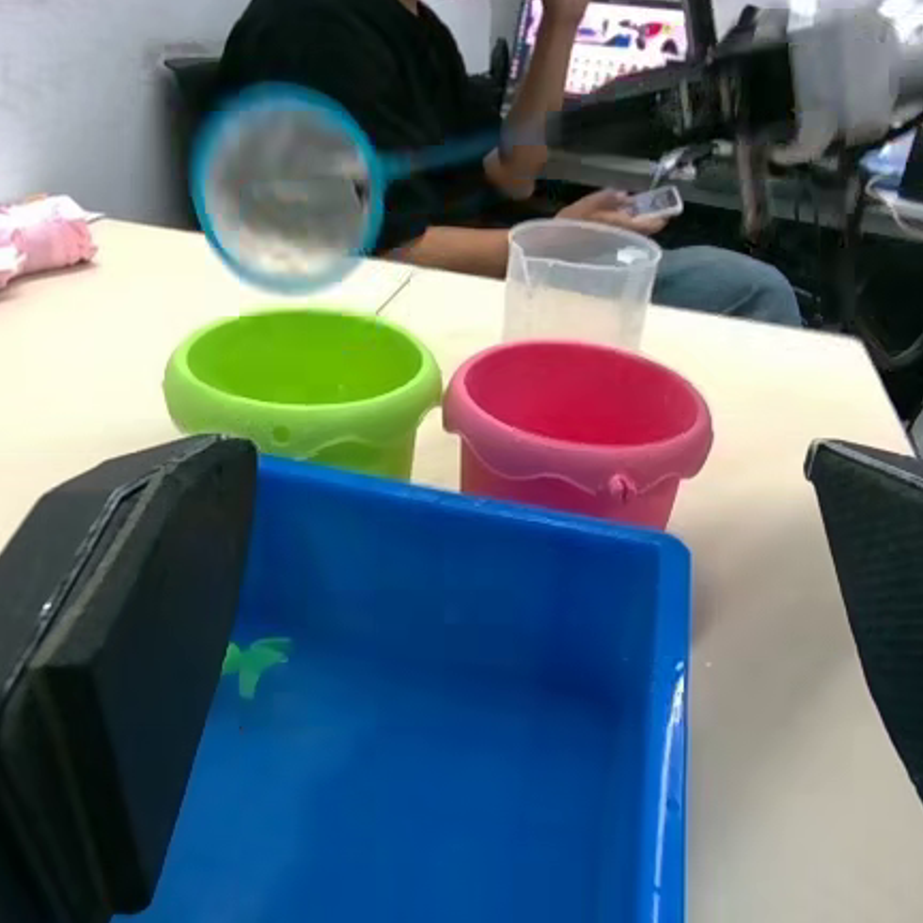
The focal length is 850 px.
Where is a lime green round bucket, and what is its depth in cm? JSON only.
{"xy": [315, 385], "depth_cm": 44.4}
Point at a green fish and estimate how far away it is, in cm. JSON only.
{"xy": [248, 663], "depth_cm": 32.0}
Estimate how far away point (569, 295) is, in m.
0.538
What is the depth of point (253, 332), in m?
0.414
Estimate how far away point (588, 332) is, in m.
0.552
